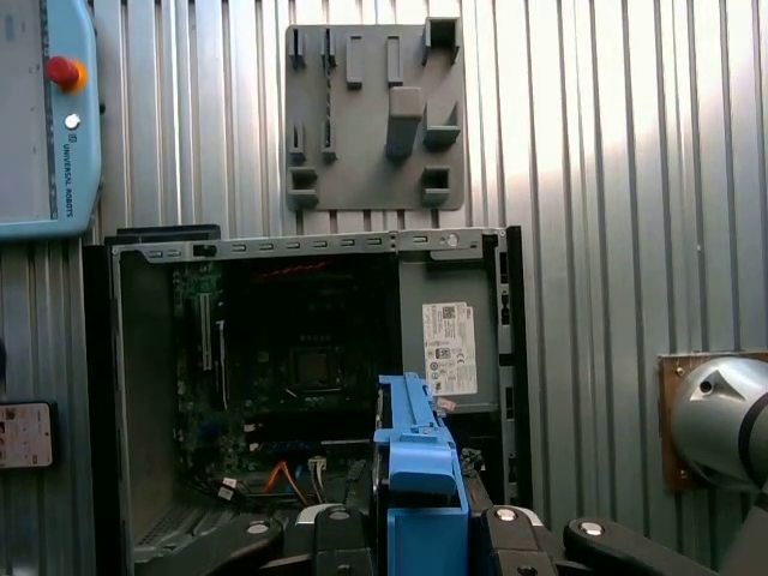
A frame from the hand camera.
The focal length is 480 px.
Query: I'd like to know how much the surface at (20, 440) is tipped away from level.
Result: 2°.
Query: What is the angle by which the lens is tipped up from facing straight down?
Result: 1°.
